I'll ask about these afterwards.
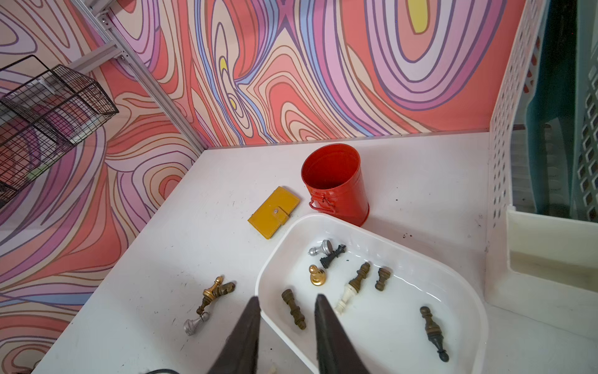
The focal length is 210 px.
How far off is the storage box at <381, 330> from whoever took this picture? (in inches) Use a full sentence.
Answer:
The camera is separated from the storage box at <381, 330> by 10.7 in.
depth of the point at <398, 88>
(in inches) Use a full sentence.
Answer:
In this image, the depth of the point at <398, 88> is roughly 16.9 in.
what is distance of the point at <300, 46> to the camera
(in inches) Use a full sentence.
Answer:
The range from the camera to the point at <300, 46> is 17.8 in.
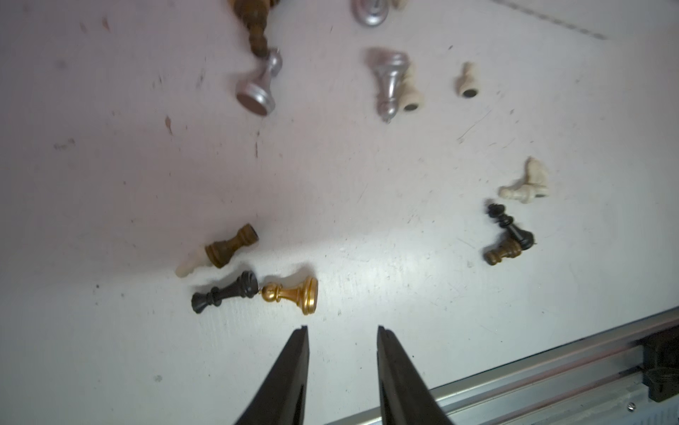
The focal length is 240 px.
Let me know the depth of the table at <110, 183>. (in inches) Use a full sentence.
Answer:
In camera coordinates, the table at <110, 183> has a depth of 6.0 in.
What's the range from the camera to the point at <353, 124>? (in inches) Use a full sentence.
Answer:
From the look of it, the point at <353, 124> is 7.1 in from the camera.
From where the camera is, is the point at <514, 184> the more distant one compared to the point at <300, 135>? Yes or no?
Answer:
yes
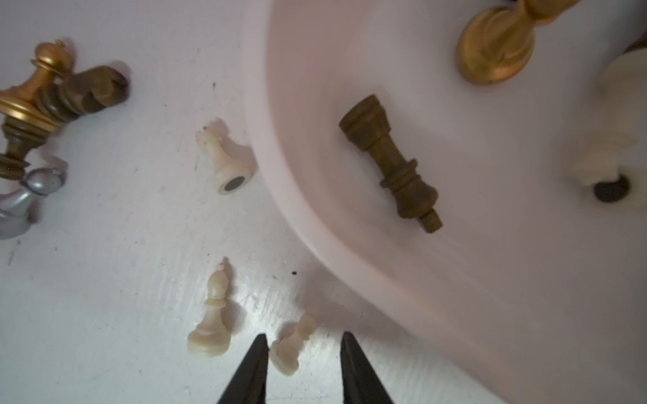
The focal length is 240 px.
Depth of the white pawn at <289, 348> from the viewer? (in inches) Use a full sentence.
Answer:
Measured from the camera, the white pawn at <289, 348> is 4.8 in away.
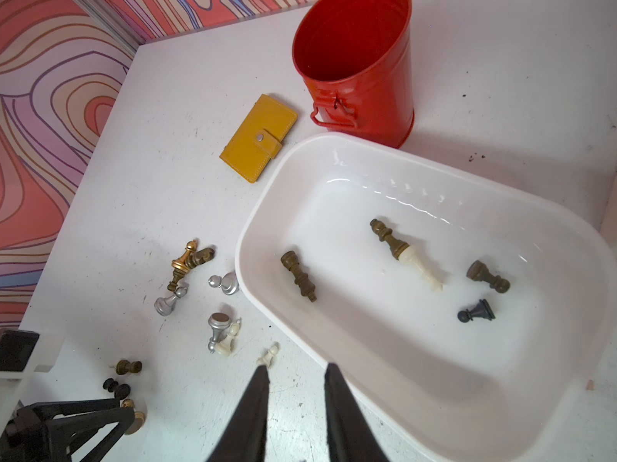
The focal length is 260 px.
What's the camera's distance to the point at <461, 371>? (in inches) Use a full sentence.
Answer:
The distance from the camera to the point at <461, 371> is 8.5 in.
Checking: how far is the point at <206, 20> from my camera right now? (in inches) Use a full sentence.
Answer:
In camera coordinates, the point at <206, 20> has a depth of 20.8 in.
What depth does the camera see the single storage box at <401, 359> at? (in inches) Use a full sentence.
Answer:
The estimated depth of the single storage box at <401, 359> from the camera is 9.2 in.
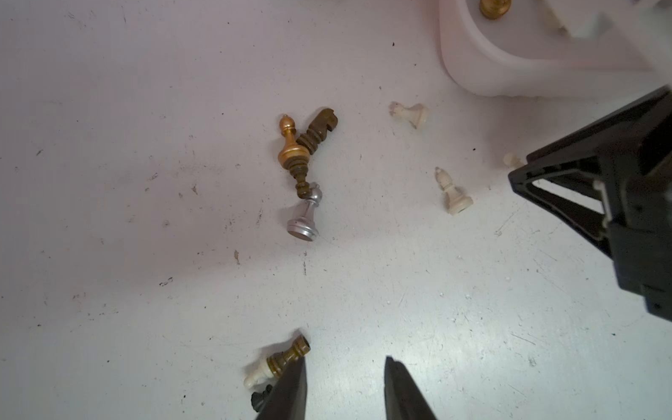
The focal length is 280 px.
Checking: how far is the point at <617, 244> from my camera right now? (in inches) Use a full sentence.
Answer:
The range from the camera to the point at <617, 244> is 4.7 in.
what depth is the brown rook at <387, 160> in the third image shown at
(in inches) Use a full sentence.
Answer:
The estimated depth of the brown rook at <387, 160> in the third image shown from the camera is 4.0 in.
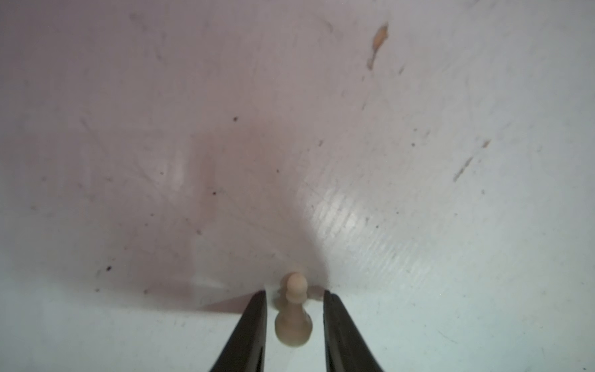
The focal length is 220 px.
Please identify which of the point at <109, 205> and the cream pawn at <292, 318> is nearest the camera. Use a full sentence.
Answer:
Between the point at <109, 205> and the cream pawn at <292, 318>, the one closer to the camera is the point at <109, 205>.
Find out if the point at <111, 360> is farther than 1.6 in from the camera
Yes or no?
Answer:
yes
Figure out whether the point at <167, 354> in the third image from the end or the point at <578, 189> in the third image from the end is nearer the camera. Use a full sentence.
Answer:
Looking at the point at <578, 189> in the third image from the end and the point at <167, 354> in the third image from the end, the camera sits closer to the point at <578, 189> in the third image from the end.
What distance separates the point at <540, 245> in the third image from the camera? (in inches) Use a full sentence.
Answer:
The depth of the point at <540, 245> in the third image is 4.4 in.
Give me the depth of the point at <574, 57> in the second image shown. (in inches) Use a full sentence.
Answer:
The camera sees the point at <574, 57> in the second image shown at a depth of 8.4 in.
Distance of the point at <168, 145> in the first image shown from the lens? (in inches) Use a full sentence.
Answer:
The camera sees the point at <168, 145> in the first image shown at a depth of 29.8 in.
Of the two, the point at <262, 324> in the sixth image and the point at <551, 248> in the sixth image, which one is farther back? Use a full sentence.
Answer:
When the point at <262, 324> in the sixth image and the point at <551, 248> in the sixth image are compared by camera distance, the farther is the point at <551, 248> in the sixth image.
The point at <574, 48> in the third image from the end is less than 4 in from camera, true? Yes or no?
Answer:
no
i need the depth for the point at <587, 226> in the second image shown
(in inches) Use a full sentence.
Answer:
The camera depth at the point at <587, 226> in the second image shown is 9.2 in.
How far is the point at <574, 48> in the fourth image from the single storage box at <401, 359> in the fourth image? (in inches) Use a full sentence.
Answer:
Measured in 3D, the distance from the point at <574, 48> in the fourth image to the single storage box at <401, 359> in the fourth image is 12.2 in.
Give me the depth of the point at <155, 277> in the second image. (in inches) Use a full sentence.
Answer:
The distance from the camera to the point at <155, 277> in the second image comes out to 6.4 in.
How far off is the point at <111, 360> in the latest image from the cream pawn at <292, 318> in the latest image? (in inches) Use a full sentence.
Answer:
As the crow flies, the cream pawn at <292, 318> in the latest image to the point at <111, 360> in the latest image is 3.1 in.
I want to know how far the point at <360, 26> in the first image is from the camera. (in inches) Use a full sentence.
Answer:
The distance from the camera to the point at <360, 26> in the first image is 15.1 in.
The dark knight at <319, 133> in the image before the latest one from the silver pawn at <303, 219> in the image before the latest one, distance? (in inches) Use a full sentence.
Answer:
The segment joining the dark knight at <319, 133> in the image before the latest one and the silver pawn at <303, 219> in the image before the latest one has a length of 2.6 in.
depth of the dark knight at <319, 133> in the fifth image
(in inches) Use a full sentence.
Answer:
The depth of the dark knight at <319, 133> in the fifth image is 9.0 in.
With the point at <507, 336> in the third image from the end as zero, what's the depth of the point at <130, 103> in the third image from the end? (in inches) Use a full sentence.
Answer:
How much farther the point at <130, 103> in the third image from the end is than the point at <507, 336> in the third image from the end from the camera: 13.4 in.
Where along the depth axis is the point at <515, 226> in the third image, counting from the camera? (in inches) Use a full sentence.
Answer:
From the lens, the point at <515, 226> in the third image is about 4.4 in away.
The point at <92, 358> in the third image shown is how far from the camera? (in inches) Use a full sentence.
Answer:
Measured from the camera, the point at <92, 358> in the third image shown is 5.1 in away.
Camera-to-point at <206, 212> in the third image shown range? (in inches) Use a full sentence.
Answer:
The point at <206, 212> in the third image shown appears at a camera distance of 4.7 in.
